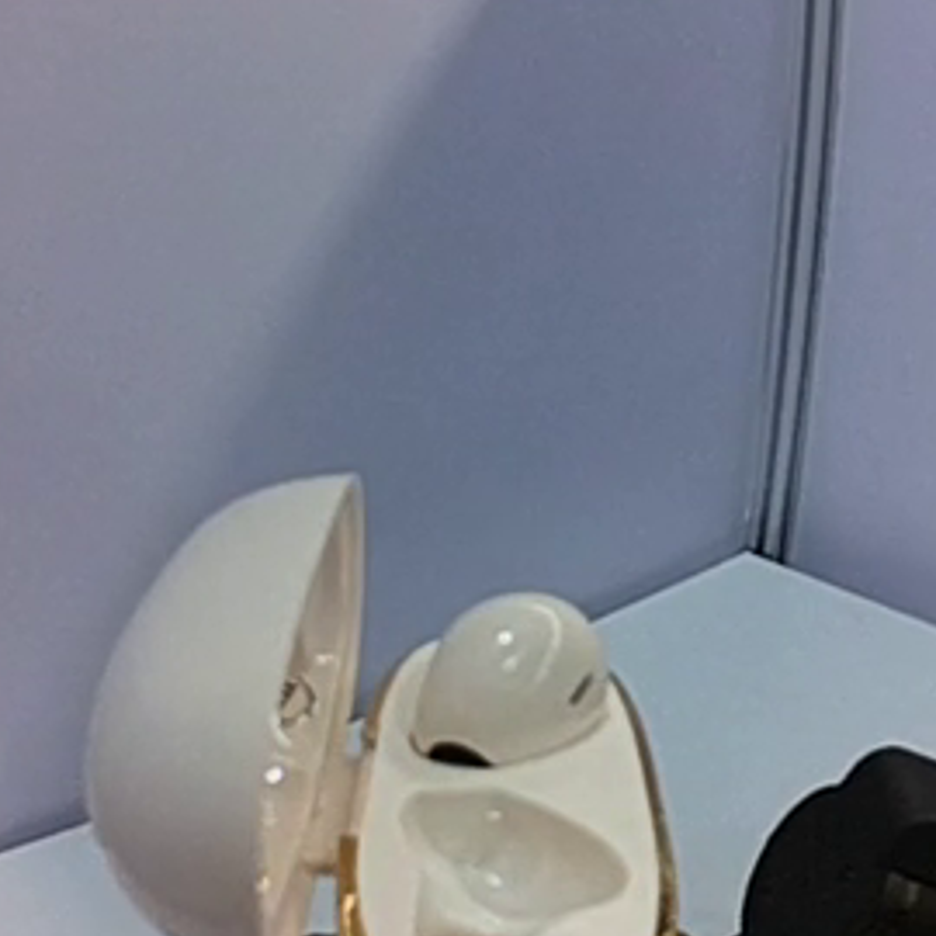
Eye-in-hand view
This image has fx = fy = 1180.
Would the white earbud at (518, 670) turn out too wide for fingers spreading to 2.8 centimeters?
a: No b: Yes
a
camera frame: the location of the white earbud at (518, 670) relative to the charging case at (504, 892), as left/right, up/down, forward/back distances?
0.1 centimeters right, 1.1 centimeters up, 1.4 centimeters forward
